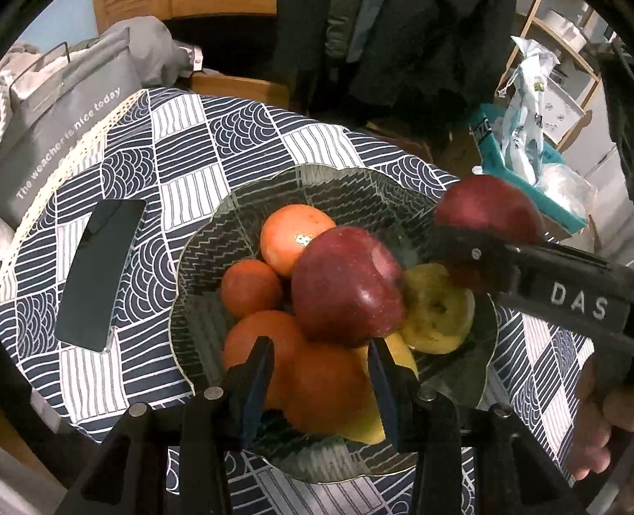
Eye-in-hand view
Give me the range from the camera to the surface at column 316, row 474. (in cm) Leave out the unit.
11.8

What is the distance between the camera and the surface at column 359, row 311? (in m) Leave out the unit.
0.125

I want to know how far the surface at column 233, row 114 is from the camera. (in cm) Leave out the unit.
28.3

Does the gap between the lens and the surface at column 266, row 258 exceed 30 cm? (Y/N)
N

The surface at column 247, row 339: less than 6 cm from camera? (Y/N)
N

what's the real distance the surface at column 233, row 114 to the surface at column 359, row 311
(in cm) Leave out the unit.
28.7

